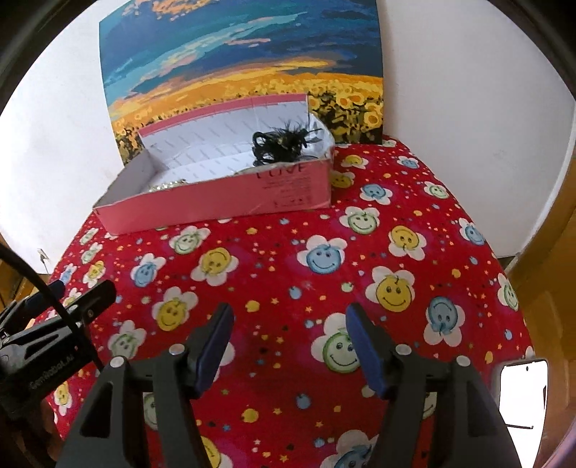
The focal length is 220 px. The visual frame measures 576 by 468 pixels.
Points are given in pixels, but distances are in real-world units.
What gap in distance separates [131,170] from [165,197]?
16.6 cm

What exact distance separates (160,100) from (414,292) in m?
0.435

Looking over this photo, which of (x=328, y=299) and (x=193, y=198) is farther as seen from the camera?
(x=193, y=198)

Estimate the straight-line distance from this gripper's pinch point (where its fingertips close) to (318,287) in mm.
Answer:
31

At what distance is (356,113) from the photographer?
28.7 centimetres

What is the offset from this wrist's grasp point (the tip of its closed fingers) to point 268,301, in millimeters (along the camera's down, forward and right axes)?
(-1, 18, -15)

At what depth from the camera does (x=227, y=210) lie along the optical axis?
0.201 m

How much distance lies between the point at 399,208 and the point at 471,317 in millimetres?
127

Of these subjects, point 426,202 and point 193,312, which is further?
point 426,202

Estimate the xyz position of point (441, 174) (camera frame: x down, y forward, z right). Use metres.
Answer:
(-0.169, 0.387, 0.341)

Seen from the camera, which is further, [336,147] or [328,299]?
[336,147]

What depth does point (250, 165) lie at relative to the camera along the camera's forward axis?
27.7 cm

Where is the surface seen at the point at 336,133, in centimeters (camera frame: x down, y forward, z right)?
(-18.5, 31.2, 7.6)

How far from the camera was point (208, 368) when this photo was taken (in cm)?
7.3

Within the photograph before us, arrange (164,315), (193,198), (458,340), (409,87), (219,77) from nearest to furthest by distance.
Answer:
(458,340) → (164,315) → (193,198) → (219,77) → (409,87)

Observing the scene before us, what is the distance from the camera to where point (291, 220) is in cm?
19.8

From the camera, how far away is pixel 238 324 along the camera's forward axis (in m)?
0.137

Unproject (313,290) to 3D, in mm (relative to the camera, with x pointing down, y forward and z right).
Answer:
(28, 151, 17)

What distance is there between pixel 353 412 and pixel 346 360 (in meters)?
0.032

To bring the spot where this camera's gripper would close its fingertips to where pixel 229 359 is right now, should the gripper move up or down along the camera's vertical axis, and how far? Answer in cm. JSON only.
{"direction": "down", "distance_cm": 3.1}

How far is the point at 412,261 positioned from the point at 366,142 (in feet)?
0.820

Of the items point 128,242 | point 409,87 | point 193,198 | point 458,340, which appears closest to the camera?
point 458,340

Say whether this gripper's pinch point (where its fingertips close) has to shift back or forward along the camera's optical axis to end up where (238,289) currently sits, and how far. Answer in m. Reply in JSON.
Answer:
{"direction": "forward", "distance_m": 0.026}

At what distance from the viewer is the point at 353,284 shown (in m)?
0.150

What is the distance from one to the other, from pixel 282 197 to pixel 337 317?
0.114 meters

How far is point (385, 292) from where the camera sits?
0.464 feet

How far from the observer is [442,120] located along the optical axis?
30.5cm
